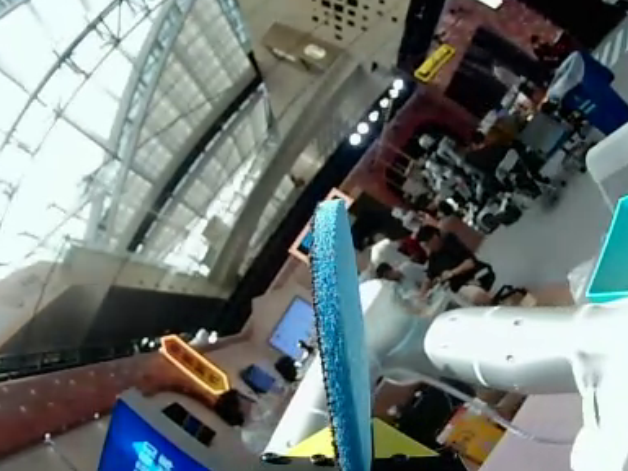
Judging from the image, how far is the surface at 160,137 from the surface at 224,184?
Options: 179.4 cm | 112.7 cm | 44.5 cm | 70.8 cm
179.4 cm

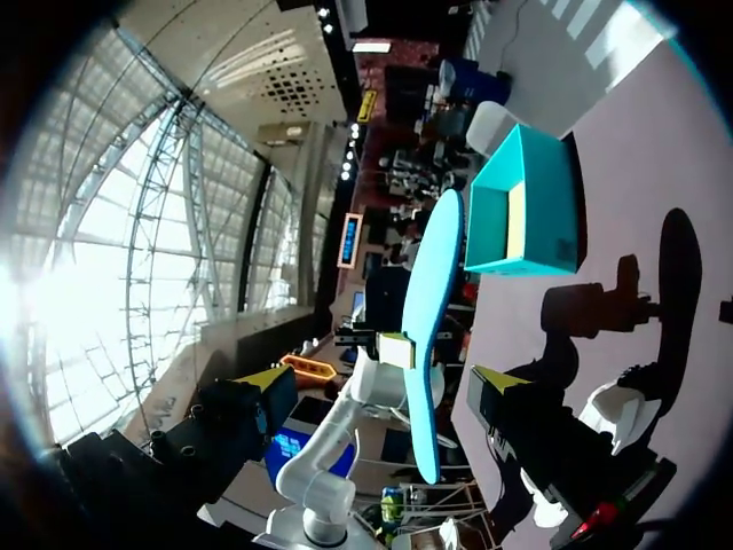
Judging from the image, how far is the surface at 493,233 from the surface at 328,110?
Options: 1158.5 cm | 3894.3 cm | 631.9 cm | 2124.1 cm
631.9 cm

